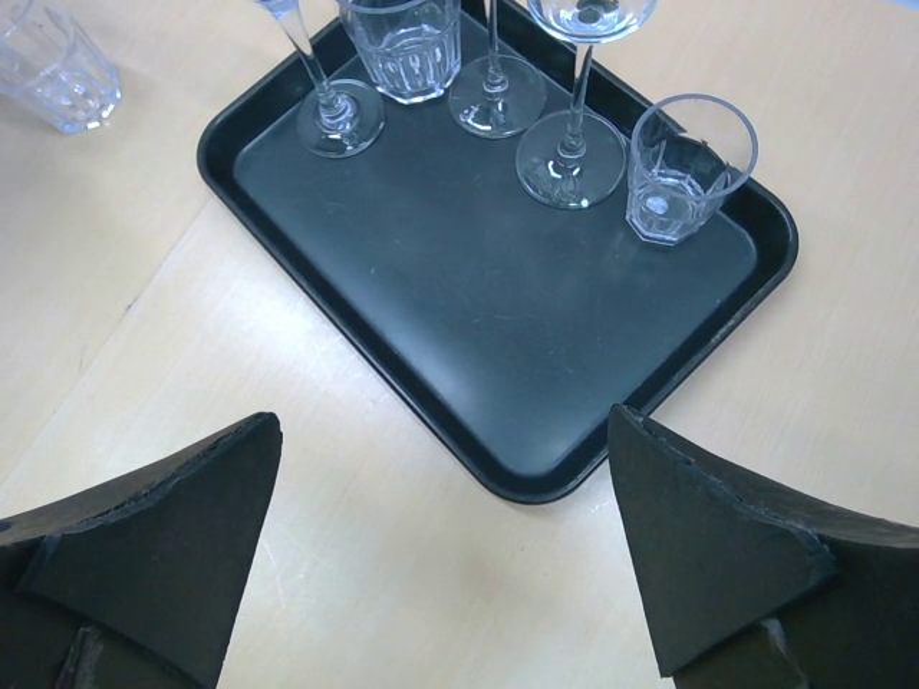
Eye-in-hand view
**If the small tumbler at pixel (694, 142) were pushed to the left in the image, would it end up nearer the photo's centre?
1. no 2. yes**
2.

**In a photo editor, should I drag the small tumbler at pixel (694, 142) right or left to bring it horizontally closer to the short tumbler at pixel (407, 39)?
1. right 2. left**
2.

